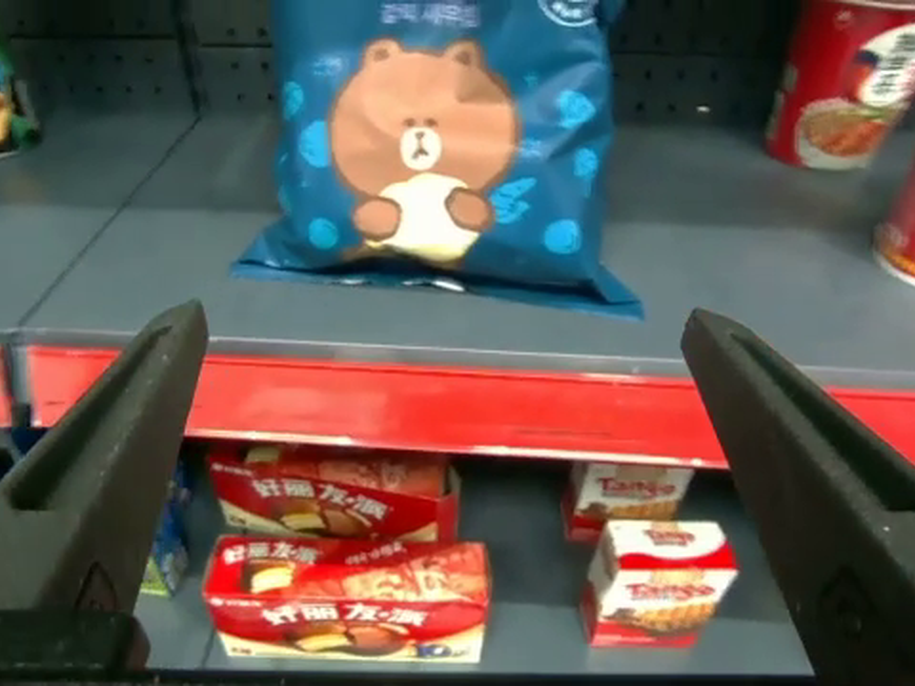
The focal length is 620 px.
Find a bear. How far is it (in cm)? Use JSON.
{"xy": [422, 121], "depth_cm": 28.4}
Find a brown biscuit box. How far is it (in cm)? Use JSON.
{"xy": [296, 488], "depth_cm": 62.5}
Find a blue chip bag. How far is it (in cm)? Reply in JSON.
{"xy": [448, 92], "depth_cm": 28.1}
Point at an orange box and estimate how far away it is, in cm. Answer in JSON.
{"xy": [664, 570], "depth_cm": 51.7}
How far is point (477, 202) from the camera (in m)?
0.29
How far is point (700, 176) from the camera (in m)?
0.43
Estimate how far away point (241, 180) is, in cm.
43.2
